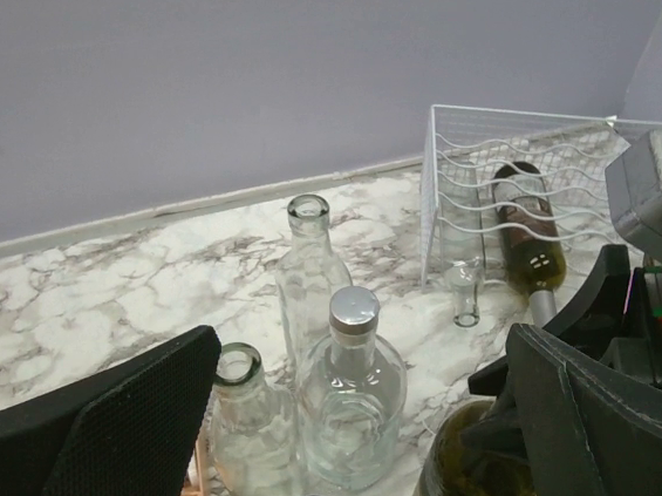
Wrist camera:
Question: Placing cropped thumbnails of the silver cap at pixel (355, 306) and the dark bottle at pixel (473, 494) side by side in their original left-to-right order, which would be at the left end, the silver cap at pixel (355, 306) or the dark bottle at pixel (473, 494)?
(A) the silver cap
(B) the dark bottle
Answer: (A)

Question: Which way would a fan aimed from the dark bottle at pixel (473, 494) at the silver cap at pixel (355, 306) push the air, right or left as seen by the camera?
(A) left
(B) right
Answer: (A)

